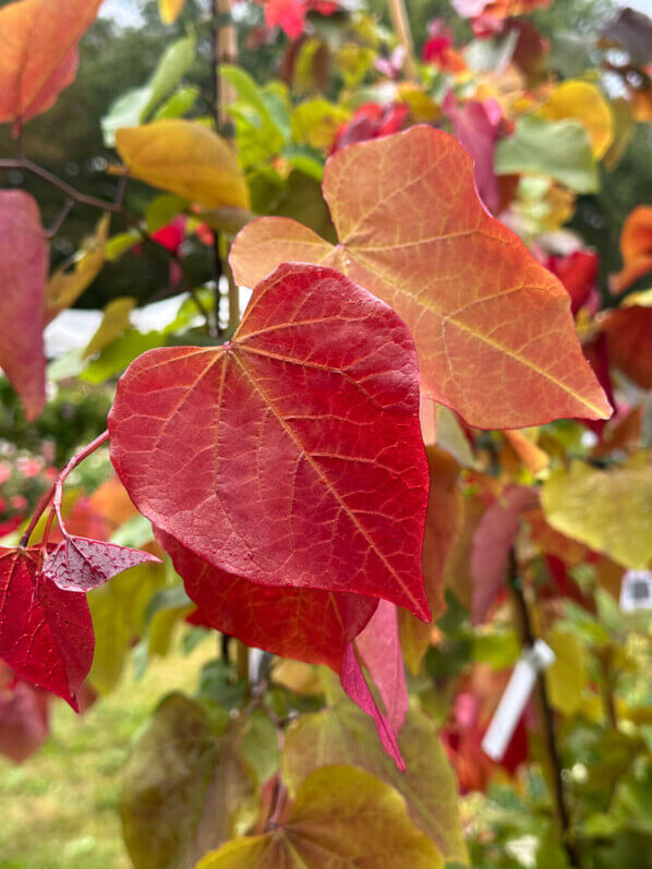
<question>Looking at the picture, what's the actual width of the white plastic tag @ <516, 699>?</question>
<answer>Best guess: 1.8 centimetres.</answer>
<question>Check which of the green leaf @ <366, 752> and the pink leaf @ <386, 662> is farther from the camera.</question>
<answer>The green leaf is the farther one.</answer>
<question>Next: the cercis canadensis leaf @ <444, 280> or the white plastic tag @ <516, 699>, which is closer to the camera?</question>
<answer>That would be the cercis canadensis leaf.</answer>
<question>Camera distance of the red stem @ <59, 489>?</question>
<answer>It's 28.0 centimetres away.</answer>
